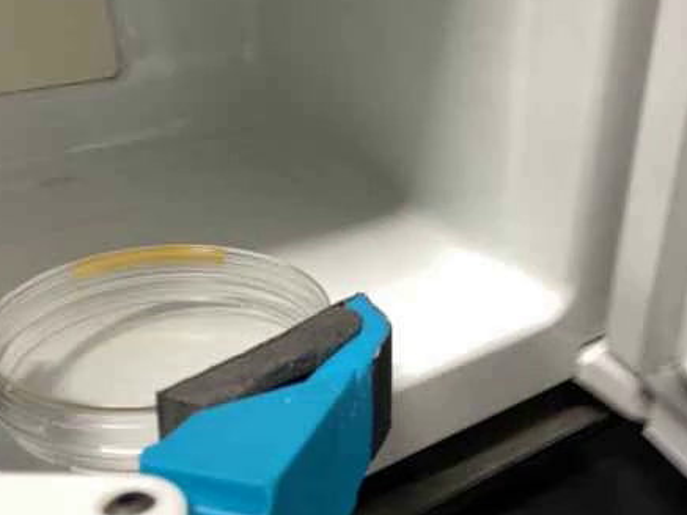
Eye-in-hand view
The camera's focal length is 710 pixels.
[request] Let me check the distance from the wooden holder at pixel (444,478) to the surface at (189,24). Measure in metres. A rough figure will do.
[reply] not in the image
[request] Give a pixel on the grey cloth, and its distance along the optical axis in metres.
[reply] not in the image
